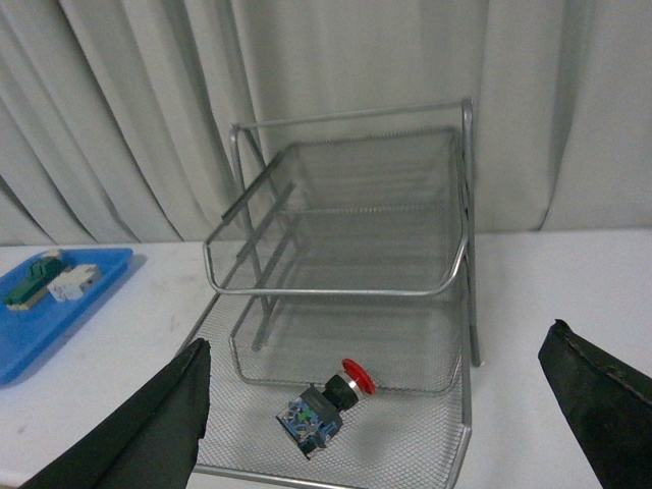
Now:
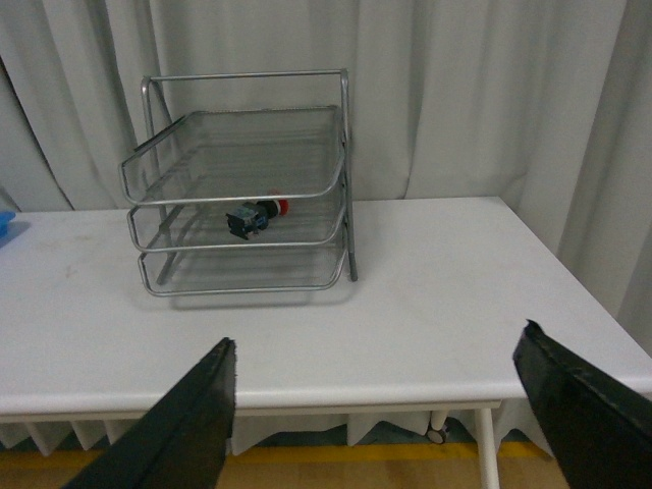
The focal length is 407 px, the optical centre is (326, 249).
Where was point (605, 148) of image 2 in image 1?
out of view
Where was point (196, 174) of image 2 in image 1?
[294, 213]
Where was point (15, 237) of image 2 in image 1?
[133, 274]
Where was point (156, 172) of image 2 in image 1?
[248, 230]
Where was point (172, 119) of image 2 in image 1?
[266, 161]
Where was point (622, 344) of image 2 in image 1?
out of view
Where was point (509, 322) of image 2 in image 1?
out of view
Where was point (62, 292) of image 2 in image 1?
[165, 350]
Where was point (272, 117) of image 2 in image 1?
[377, 147]
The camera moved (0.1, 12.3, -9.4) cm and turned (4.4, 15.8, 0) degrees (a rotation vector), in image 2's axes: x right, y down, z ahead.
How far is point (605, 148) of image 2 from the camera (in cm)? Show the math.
Match in image 1: out of view, so can't triangulate
Depth by eye ~ 70.6 cm
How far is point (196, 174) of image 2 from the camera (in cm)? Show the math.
Match in image 1: (294, 213)
Lens distortion: small
Corrected for the turn = (294, 213) rotated by (-4.4, -15.8, 0) degrees = (176, 243)
Disparity in y = 243 - 174 = 69 px
Pixels from centre = 243 - 249 = -6 px
Depth = (focal length * move down - pixels from centre * move ahead) / disparity = (407 * 12.3 - (-6) * (-9.4)) / 69 = (5006.1 - 56.4) / 69 = 4949.7 / 69 = 71.7 cm
